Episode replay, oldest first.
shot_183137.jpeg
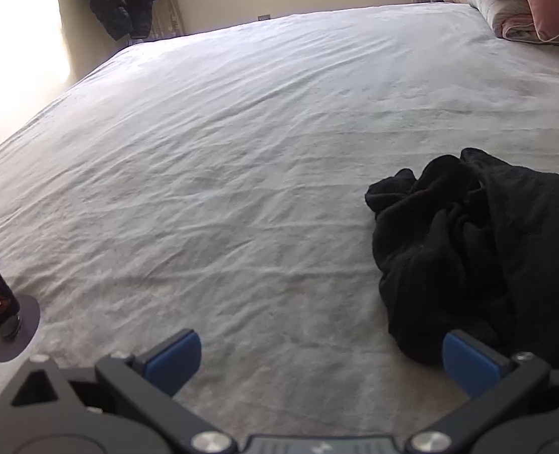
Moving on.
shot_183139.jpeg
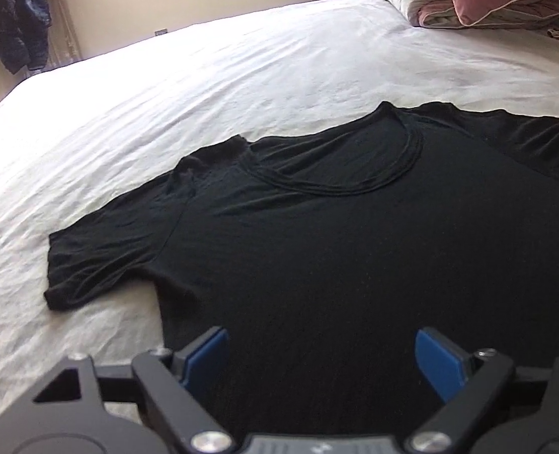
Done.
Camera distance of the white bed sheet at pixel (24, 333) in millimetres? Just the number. 280
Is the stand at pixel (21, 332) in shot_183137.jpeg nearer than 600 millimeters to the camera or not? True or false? true
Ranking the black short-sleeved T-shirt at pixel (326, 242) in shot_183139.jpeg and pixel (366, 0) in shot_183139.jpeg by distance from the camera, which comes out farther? pixel (366, 0) in shot_183139.jpeg
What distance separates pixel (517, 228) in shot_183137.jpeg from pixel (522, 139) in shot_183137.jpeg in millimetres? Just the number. 232
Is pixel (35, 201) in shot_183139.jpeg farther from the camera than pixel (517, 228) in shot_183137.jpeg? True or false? true
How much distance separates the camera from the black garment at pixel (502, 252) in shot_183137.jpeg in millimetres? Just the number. 216
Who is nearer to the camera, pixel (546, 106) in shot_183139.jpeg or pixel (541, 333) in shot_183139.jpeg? pixel (541, 333) in shot_183139.jpeg
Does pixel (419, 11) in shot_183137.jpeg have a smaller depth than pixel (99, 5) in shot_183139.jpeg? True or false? true
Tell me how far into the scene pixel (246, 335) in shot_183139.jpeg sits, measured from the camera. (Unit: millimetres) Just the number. 239
